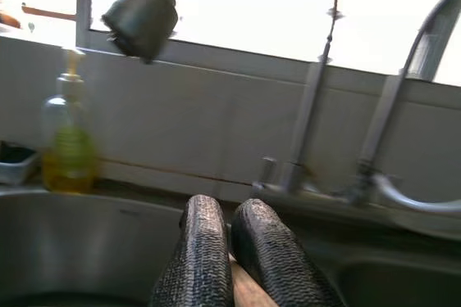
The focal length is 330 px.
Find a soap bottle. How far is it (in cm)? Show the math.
Location: (68, 155)
Edge pixels: (68, 48), (68, 191)
Size in the image = 191 - 48 = 143 px
Physical size ~ 18.7 cm
Distance = focal length * physical size / size in the image = 330 * 18.7 / 143 = 43.2 cm
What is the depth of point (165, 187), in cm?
51.9
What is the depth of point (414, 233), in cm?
50.0
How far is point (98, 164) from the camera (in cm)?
49.5
